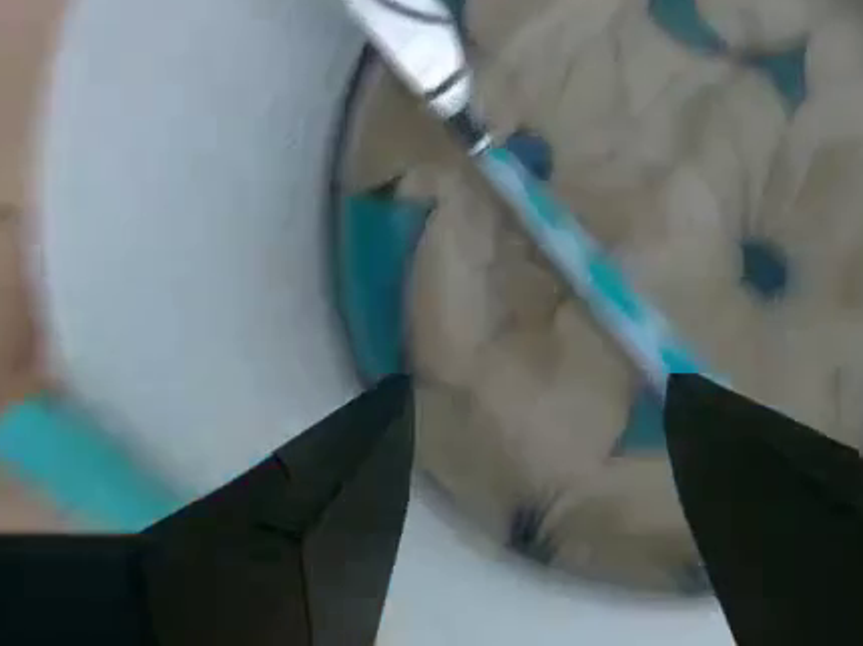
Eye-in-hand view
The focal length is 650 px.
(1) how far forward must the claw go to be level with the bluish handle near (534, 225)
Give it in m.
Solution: 0.085m.
